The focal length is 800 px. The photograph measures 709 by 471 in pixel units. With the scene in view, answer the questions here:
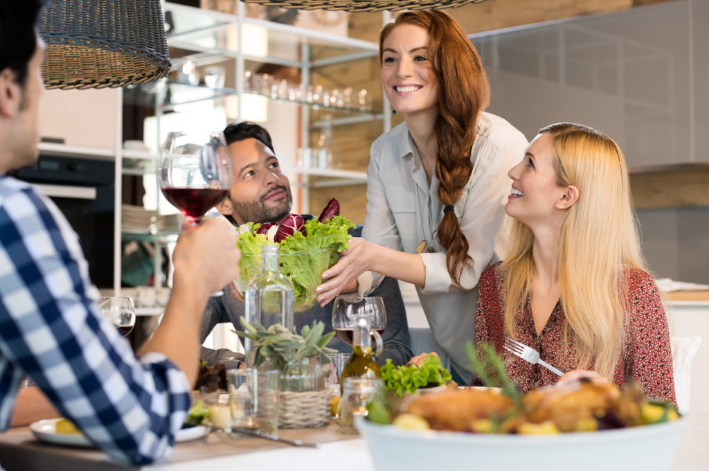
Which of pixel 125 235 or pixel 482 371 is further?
pixel 125 235

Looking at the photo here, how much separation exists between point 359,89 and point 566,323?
3.64 metres

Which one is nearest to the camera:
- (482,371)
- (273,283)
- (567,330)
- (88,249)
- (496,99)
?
(482,371)

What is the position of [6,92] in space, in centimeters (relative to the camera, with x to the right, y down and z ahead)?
(-41, -17, 93)

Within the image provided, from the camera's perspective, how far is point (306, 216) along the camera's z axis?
228cm

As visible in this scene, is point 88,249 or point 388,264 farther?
point 88,249

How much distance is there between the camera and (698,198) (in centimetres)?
451

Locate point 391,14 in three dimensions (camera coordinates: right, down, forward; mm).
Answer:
(232, -1386, 5020)

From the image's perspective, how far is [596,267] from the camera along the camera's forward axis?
1.99 metres

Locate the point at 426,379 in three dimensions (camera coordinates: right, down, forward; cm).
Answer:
(12, 25, 137)

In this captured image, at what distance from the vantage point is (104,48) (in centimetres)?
167

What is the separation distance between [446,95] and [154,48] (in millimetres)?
906

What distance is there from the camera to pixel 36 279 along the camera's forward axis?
851 mm

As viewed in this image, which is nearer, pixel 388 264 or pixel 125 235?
pixel 388 264

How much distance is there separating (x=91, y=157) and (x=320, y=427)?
3.15 m

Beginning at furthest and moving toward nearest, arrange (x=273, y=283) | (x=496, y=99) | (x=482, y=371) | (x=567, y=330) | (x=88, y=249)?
1. (x=496, y=99)
2. (x=88, y=249)
3. (x=567, y=330)
4. (x=273, y=283)
5. (x=482, y=371)

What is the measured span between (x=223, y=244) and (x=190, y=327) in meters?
0.13

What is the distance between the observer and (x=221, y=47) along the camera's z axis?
465 centimetres

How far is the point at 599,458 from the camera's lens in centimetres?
71

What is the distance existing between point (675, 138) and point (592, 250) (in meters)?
2.55

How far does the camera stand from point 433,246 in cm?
239

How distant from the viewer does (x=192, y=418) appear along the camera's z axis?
4.14 ft

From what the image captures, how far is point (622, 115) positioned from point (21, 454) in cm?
399
